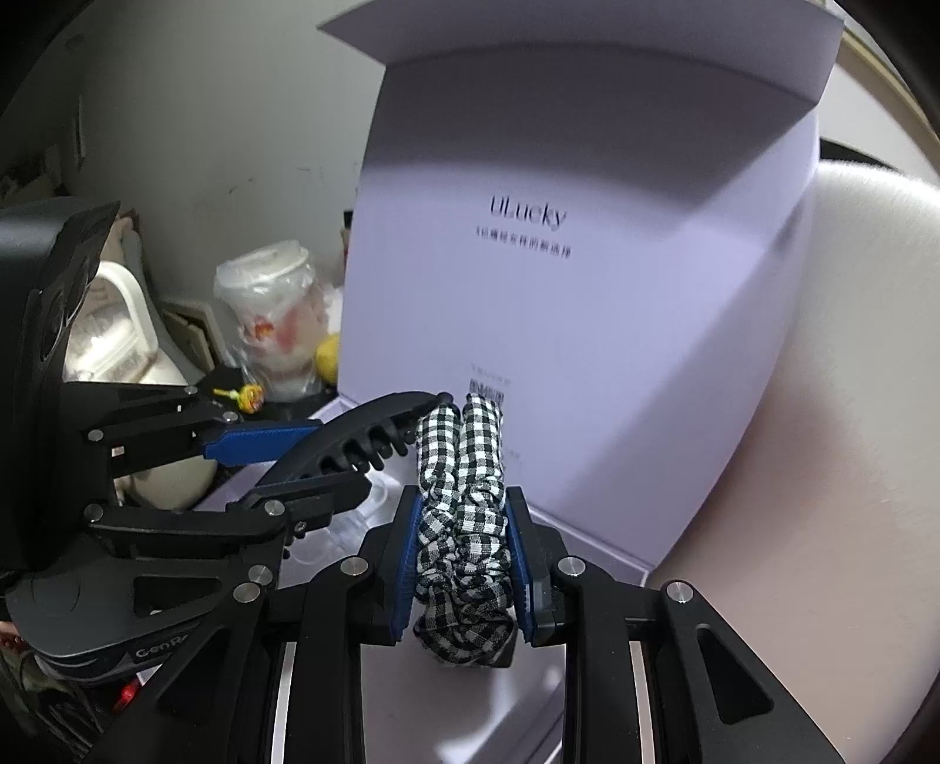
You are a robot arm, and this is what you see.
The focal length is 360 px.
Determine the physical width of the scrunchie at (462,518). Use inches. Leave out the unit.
1.0

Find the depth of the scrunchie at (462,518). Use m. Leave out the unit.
0.099

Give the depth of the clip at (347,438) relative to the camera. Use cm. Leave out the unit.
14.7

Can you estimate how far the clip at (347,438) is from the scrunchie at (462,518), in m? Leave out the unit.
0.070

